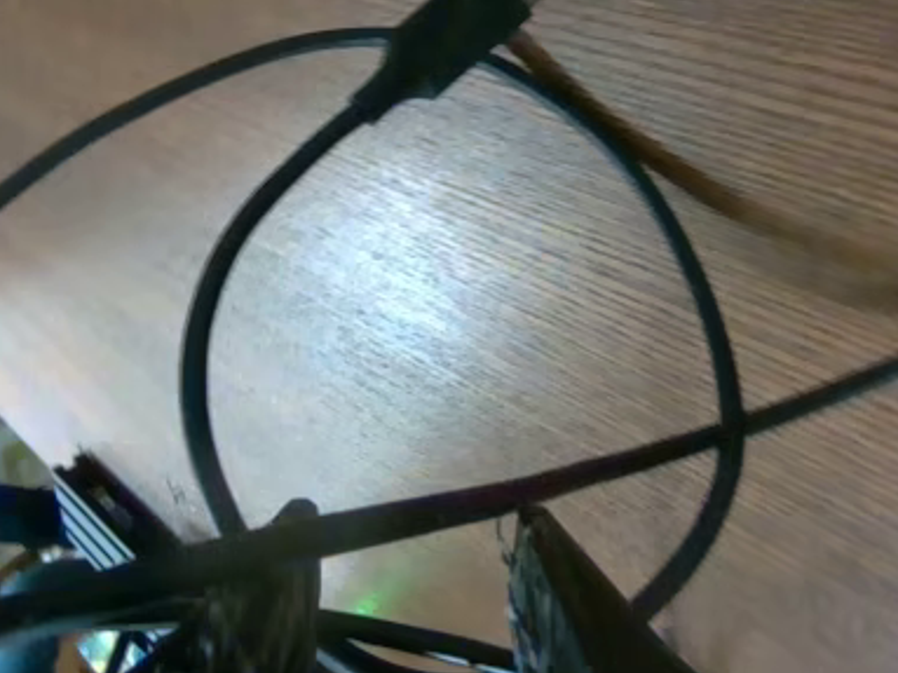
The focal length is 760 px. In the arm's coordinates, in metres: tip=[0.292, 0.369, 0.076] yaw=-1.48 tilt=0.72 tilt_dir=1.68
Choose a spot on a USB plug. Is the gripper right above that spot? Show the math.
USB plug: pixel (479, 8)
Where the gripper would land: (699, 303)
Gap right in the picture ≈ -0.040 m
Gap up in the picture ≈ 0.055 m
Picture right, in the arm's axes = (cos(yaw), sin(yaw)) = (cos(-1.48), sin(-1.48)) = (0.091, -0.996)
Picture up, in the arm's axes = (-sin(yaw), cos(yaw)) = (0.996, 0.091)
Move = gap right × picture right + gap up × picture up = -0.040 × (0.091, -0.996) + 0.055 × (0.996, 0.091) = (0.051, 0.045) m
Target = tip + move = (0.292, 0.369) + (0.051, 0.045) = (0.343, 0.414) m
Distance to move = √(0.051² + 0.045²) = 0.068 m
Lined up (within 0.02 m)? 0.068 ≥ 0.02, so no
